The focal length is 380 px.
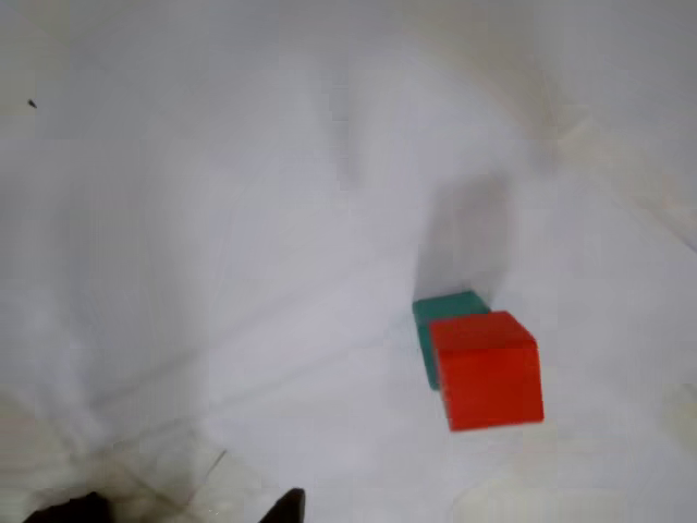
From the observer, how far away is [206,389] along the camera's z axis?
0.202m

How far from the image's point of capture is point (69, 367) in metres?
0.201

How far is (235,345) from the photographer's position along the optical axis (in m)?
0.192

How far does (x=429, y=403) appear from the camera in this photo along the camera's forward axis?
199 mm

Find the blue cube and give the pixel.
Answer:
(442, 316)

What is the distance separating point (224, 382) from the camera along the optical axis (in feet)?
0.656
